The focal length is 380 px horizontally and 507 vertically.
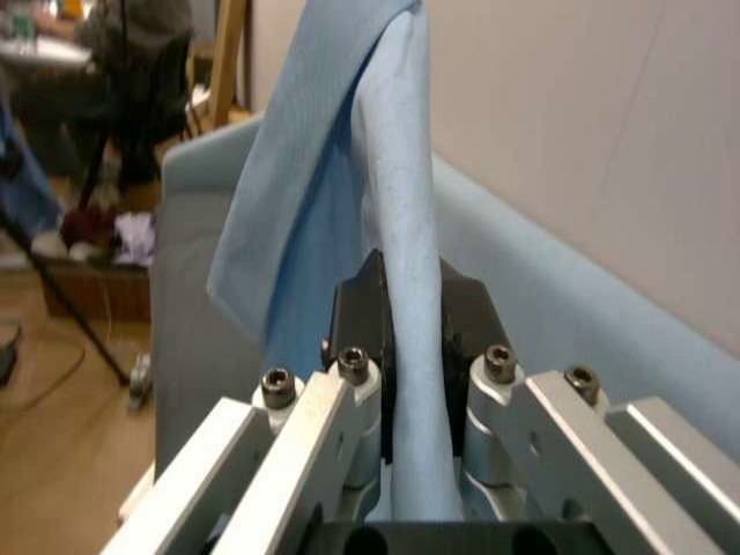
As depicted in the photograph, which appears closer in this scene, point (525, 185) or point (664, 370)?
point (664, 370)

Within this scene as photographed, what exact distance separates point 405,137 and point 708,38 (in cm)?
59.6

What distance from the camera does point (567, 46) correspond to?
0.649 metres

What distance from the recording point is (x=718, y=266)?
1.573 feet

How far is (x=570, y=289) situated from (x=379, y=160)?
0.633 meters

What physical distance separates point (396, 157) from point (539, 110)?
2.290 ft

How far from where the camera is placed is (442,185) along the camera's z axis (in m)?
0.924

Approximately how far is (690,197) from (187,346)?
922mm

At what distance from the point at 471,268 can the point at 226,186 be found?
0.965 metres

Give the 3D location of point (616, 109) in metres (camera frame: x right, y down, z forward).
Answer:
(0.395, -0.204, 0.586)

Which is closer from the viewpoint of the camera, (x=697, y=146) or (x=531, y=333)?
(x=697, y=146)

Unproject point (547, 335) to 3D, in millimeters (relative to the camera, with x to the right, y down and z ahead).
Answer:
(327, 73, 677)

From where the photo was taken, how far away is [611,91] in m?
0.591

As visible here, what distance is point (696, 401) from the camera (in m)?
0.491

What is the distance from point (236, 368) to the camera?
80.2 centimetres

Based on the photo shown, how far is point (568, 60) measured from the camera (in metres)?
0.649

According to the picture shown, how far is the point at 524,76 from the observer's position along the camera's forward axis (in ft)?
2.386

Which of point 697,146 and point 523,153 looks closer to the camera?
point 697,146

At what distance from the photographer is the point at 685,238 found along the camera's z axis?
1.678 feet

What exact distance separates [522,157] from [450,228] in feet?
0.710

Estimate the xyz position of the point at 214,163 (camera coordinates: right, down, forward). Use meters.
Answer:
(-0.556, -0.324, 1.369)
